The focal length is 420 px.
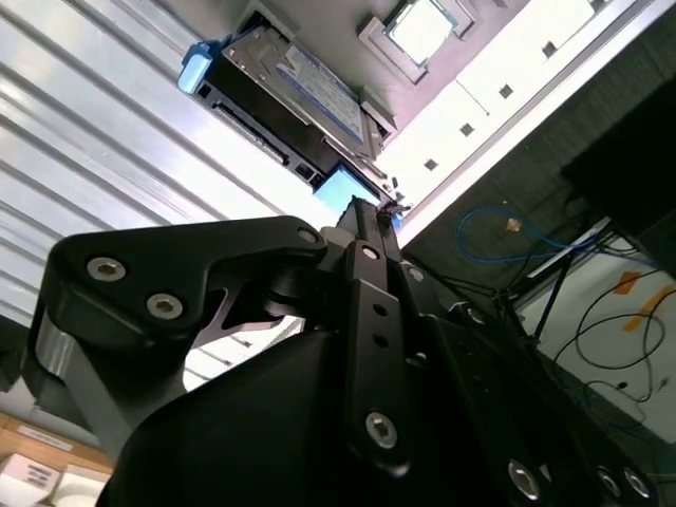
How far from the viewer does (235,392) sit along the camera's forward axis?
6.7cm

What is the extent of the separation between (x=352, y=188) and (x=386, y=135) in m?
0.118

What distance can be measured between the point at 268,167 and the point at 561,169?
1.108 metres

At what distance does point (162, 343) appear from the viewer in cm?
6.9

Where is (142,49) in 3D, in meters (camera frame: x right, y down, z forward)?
(-0.144, -0.150, 0.306)

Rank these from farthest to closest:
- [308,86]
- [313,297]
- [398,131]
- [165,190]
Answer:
1. [165,190]
2. [398,131]
3. [308,86]
4. [313,297]

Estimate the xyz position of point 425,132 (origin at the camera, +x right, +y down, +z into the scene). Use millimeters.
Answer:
(72, -97, 340)

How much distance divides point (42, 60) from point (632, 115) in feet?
4.271

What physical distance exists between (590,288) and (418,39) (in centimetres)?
129.0

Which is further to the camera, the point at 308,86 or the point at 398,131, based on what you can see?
the point at 398,131

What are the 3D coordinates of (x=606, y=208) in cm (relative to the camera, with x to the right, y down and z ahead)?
(68.1, -10.7, 104.4)

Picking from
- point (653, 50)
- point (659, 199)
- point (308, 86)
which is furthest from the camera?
point (653, 50)

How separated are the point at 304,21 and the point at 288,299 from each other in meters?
0.249

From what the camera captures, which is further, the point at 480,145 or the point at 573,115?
the point at 573,115

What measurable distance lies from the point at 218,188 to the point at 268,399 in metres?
0.323

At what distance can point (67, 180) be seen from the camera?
362 millimetres

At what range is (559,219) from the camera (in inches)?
50.54

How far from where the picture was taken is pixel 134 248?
81 mm

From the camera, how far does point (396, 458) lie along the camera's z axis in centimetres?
6.1

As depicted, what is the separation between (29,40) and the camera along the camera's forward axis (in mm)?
303

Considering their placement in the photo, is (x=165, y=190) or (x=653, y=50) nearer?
(x=165, y=190)

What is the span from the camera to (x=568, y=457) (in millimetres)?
83

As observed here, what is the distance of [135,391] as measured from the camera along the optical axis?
7.0 cm
